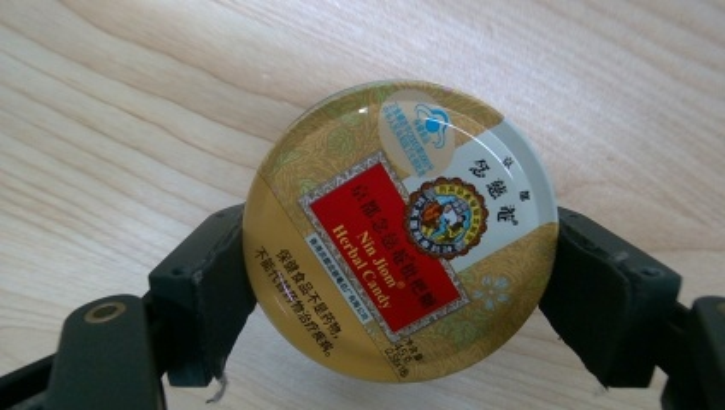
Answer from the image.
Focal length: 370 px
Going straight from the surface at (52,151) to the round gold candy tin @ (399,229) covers 11.0 cm.
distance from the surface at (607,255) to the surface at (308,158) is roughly 5.9 cm
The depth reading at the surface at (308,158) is 7.0 cm.
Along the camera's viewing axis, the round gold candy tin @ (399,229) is 7.1 cm out.
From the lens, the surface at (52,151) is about 11.1 cm away.
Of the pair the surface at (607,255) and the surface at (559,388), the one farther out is the surface at (559,388).
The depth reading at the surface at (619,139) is 10.6 cm.
